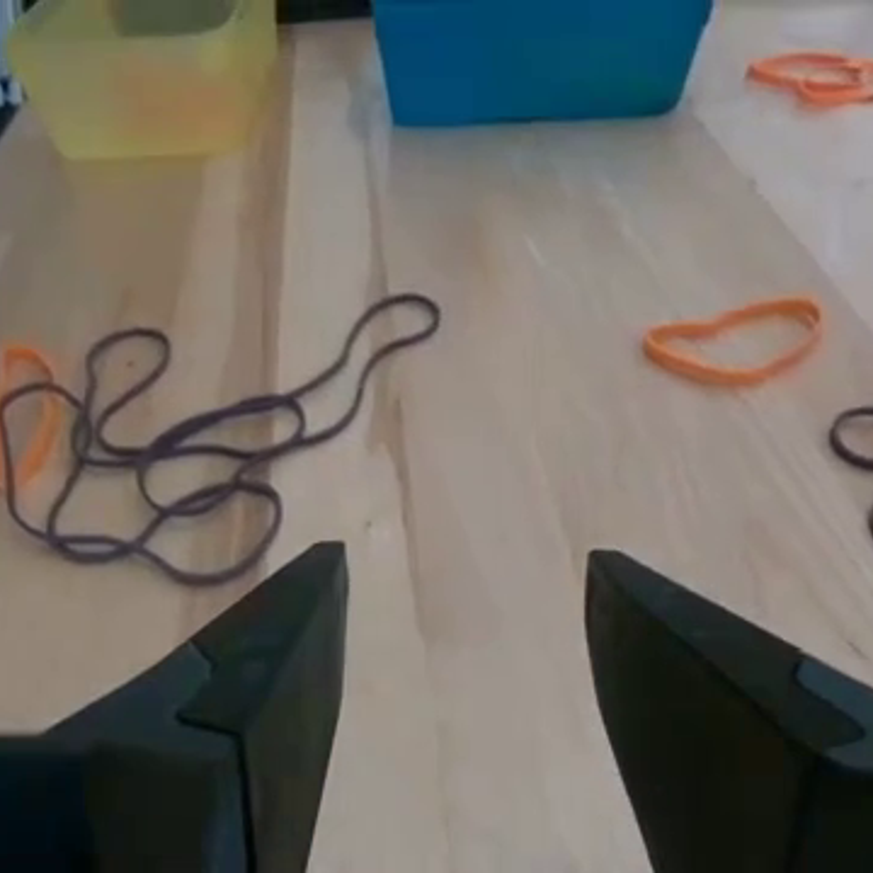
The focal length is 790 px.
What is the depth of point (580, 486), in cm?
25.7
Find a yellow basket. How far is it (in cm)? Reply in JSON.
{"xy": [144, 71], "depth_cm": 41.1}
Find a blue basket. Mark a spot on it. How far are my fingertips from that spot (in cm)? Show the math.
Where the fingertips would meet: at (474, 573), depth ≈ 10.9 cm
Blue basket: at (488, 59), depth ≈ 42.3 cm
Forward = object depth - fingertip depth = 42.3 - 10.9 = 31.4 cm
Right of the fingertips ≈ 3.8 cm
Down from the fingertips ≈ -22.4 cm
Distance = √(forward² + right² + down²) = √(31.4² + 3.8² + (-22.4)²) = 38.8 cm
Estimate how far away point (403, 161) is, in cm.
42.5
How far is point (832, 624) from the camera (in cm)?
21.6
